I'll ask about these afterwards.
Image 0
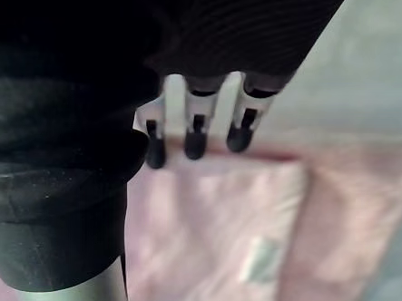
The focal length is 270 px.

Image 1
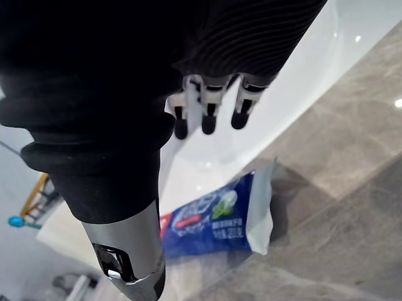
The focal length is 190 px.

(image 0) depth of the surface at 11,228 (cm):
5
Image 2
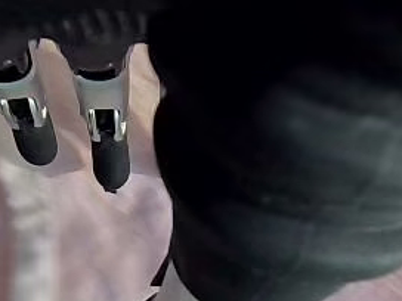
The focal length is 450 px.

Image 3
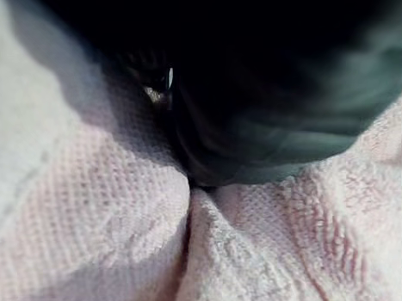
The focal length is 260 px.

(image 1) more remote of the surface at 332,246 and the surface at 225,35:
surface at 332,246
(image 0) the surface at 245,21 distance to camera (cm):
7
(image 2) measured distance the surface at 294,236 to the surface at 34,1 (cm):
6
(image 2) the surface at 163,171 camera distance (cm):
7
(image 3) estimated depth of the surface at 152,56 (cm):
8
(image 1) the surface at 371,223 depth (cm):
9
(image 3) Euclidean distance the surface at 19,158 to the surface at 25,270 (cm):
3
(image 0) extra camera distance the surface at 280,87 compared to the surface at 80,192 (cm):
5
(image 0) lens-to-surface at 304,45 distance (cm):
8
